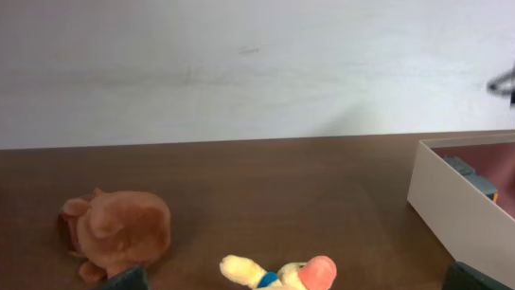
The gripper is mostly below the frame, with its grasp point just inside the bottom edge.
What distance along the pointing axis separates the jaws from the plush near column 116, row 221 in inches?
6.6 inches

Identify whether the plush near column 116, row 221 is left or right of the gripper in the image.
left

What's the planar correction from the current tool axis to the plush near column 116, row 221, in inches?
left 6.8 inches, then down 3.8 inches

